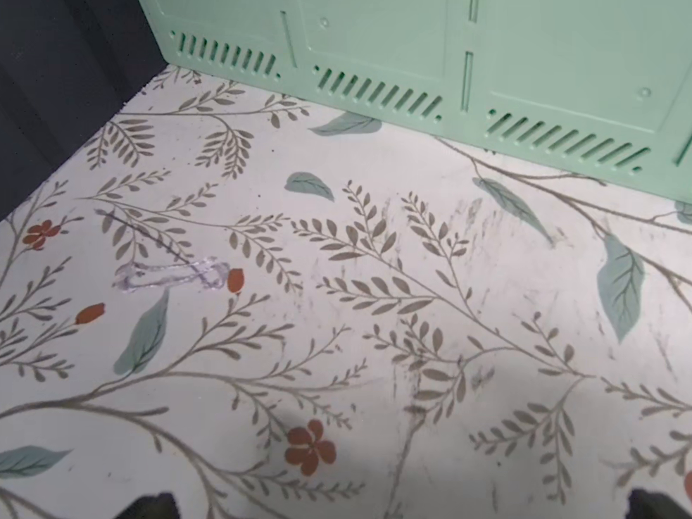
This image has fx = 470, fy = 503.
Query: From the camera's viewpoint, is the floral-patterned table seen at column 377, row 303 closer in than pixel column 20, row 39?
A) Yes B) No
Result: A
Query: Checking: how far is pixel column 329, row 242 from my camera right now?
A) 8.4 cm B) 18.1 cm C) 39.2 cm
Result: B
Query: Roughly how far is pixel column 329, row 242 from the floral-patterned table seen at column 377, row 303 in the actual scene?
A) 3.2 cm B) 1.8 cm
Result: A
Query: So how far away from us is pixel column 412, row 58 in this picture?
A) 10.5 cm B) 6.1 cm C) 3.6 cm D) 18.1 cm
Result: D
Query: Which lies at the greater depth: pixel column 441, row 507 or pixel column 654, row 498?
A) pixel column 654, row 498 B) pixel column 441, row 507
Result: B
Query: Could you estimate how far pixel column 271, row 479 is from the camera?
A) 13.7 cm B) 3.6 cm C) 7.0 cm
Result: A
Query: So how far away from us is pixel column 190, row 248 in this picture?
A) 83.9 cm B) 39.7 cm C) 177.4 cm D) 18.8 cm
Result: D
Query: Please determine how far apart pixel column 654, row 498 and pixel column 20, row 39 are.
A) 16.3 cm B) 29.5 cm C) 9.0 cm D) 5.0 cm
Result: B
